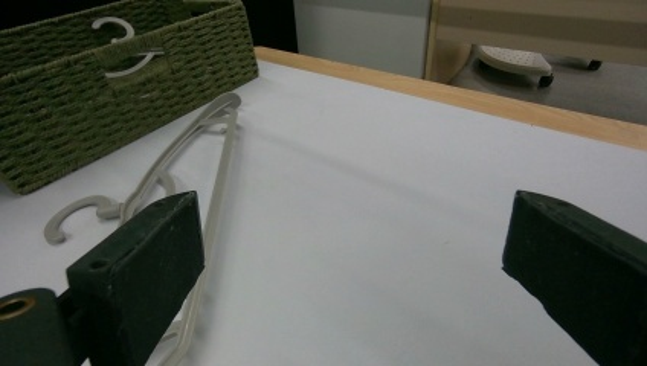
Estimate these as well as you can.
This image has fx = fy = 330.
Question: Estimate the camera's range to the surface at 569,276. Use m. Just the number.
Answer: 0.071

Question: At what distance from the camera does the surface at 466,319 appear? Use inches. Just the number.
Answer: 9.0

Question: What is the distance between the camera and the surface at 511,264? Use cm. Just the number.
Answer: 8.8

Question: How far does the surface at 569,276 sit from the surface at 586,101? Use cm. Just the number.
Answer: 189.7

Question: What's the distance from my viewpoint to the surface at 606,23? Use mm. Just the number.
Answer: 1086

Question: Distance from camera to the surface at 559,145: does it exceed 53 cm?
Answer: No

